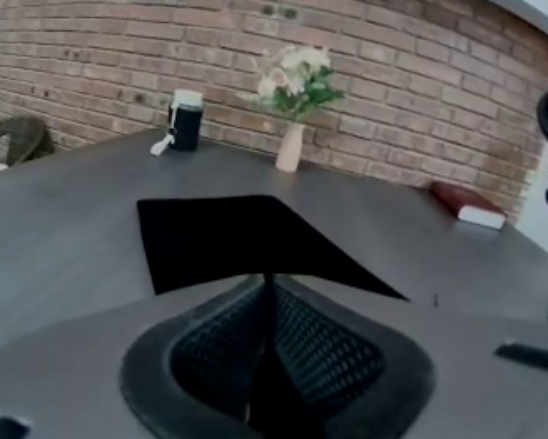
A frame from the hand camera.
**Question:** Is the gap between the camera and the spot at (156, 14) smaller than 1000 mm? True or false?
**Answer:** true

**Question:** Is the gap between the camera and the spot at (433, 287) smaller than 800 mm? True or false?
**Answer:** true

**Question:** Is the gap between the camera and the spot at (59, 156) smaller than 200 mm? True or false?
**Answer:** false

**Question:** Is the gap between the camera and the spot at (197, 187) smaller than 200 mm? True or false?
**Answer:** false

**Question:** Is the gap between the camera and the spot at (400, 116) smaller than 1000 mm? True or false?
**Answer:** true

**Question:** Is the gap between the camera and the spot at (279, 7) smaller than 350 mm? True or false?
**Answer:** false

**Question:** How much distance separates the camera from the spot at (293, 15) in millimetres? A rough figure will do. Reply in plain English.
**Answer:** About 582 mm.

